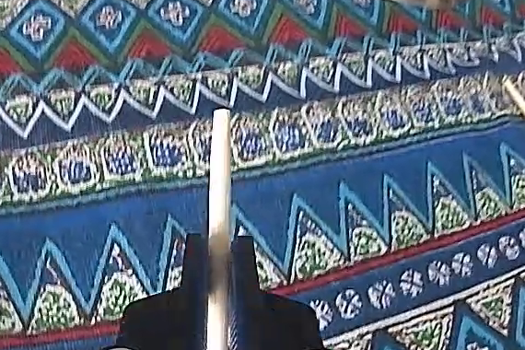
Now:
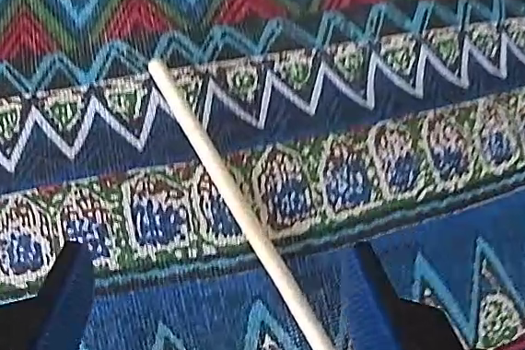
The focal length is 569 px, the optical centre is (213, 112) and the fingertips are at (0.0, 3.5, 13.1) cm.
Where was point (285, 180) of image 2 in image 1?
[248, 131]
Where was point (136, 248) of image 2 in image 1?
[153, 168]
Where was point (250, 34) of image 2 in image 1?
[222, 57]
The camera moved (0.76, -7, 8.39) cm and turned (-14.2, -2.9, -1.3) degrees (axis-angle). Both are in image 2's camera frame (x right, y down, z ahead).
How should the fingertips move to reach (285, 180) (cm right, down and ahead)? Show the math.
In image 1: (248, 131)
Lens distortion: small
Without the rotation = (248, 131) rotated by (14.2, 2.9, 1.3) degrees = (279, -11)
Disparity in y = -11 - 180 = -191 px
Pixels from centre = -11 - 112 = -123 px
Depth = (focal length * move down - pixels from centre * move ahead) / disparity = (569 * (-7) - (-123) * 8.39) / (-191) = (-3983 - (-1031.97)) / (-191) = -2951.03 / (-191) = 15.5 cm
Right of the camera = (x - centre x) * depth / focal length = (285 - 213) * 15.5 / 569 = 2.0 cm
Down from the camera = (y - centre y) * depth / focal length = (180 - 112) * 15.5 / 569 = 1.9 cm
Offset = (right, down, depth) - fingertips = (2.0, 1.9, 15.5) - (0.0, 3.5, 13.1) = (2.0, -1.6, 2.4) cm
Would the fingertips close on that exact spot? no
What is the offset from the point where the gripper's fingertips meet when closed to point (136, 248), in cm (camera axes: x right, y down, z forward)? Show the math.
In image 1: (153, 168)
Lens distortion: small
Without the rotation = (153, 168) rotated by (14.2, 2.9, 1.3) degrees = (182, 25)
Disparity in y = 25 - 248 = -223 px
Pixels from centre = 25 - 112 = -87 px
Depth = (focal length * move down - pixels from centre * move ahead) / disparity = (569 * (-7) - (-87) * 8.39) / (-223) = (-3983 - (-729.93)) / (-223) = -3253.07 / (-223) = 14.6 cm
Right of the camera = (x - centre x) * depth / focal length = (136 - 213) * 14.6 / 569 = -2.0 cm
Down from the camera = (y - centre y) * depth / focal length = (248 - 112) * 14.6 / 569 = 3.5 cm
Offset = (right, down, depth) - fingertips = (-2.0, 3.5, 14.6) - (0.0, 3.5, 13.1) = (-2.0, 0.0, 1.5) cm
Would the fingertips close on that exact spot? maybe
